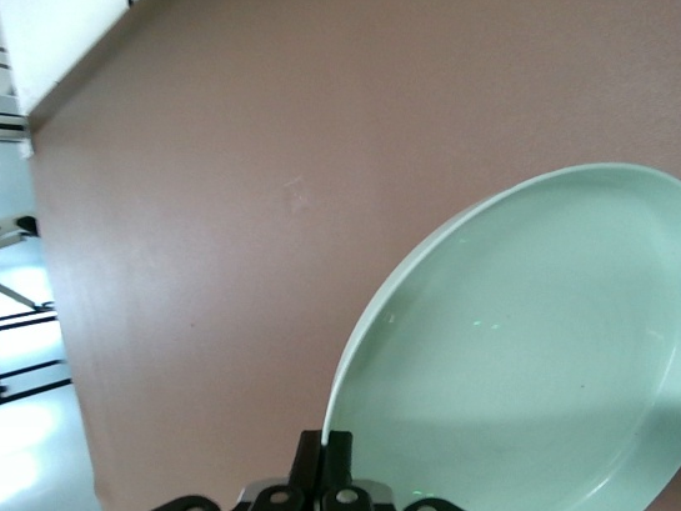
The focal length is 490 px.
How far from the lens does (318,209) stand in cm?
43.5

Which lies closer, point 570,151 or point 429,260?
point 429,260

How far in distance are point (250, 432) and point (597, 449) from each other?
0.426 m

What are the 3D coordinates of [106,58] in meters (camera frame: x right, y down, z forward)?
(-0.306, -0.258, 0.651)

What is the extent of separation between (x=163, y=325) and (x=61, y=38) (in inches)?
17.80

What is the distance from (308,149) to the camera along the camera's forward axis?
434 millimetres

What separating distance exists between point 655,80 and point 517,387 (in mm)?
192

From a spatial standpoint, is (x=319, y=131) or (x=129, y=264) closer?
(x=319, y=131)

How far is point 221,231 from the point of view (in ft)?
1.752

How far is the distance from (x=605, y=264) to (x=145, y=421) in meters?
0.723

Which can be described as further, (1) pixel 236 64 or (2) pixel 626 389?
(1) pixel 236 64

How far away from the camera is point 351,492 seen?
11.6 cm

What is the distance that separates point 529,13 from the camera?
0.979 feet

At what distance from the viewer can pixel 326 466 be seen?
133 mm

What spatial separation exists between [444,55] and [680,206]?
218 millimetres

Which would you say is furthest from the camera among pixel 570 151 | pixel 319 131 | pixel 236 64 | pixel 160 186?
pixel 160 186

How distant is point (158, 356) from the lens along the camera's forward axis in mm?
672

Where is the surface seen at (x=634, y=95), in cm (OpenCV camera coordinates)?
(16.3, -8.9, 26.7)

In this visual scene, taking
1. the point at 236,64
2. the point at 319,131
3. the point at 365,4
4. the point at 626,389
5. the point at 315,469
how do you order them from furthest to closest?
the point at 236,64, the point at 319,131, the point at 365,4, the point at 626,389, the point at 315,469

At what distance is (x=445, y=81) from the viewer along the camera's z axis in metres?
0.340

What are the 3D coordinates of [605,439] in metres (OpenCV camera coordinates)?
(0.117, 0.081, 0.205)

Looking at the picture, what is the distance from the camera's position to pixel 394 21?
0.361 m

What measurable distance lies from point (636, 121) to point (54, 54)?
807 millimetres
